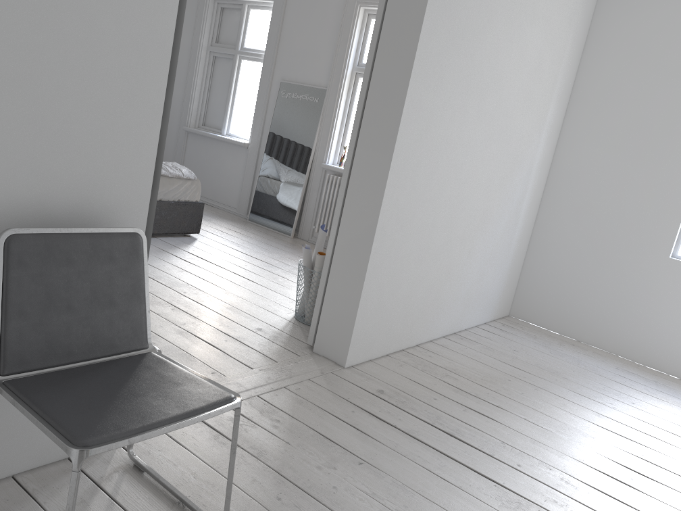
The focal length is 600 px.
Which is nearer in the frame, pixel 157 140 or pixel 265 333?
pixel 157 140

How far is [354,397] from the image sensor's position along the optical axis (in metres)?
2.82

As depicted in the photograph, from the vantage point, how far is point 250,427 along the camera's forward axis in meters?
2.36

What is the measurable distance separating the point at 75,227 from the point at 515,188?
10.9ft

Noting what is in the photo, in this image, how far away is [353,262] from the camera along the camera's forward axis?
3.08 m

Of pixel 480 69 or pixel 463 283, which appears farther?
pixel 463 283

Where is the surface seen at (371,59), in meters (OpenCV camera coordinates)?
(0.16, -0.97, 2.97)

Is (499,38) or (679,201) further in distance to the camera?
(679,201)

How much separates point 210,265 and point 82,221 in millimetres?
2788

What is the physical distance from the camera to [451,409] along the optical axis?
9.59 feet

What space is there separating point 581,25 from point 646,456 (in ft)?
9.96

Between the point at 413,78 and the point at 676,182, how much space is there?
243cm

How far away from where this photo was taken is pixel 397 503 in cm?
207

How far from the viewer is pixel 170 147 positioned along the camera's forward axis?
296 inches

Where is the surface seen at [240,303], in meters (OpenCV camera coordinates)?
(-0.64, 0.30, 3.81)

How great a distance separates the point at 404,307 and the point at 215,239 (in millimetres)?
2483

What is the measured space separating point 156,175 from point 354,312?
4.76 ft

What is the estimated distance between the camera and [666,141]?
4220 millimetres

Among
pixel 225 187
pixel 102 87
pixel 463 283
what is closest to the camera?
pixel 102 87

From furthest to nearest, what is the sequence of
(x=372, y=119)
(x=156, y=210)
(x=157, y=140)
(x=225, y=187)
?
(x=225, y=187) → (x=156, y=210) → (x=372, y=119) → (x=157, y=140)

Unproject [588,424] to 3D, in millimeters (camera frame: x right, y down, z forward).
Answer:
(1276, 872, 3095)

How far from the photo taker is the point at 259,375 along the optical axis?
9.26ft

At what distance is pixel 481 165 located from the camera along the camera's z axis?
3721 mm
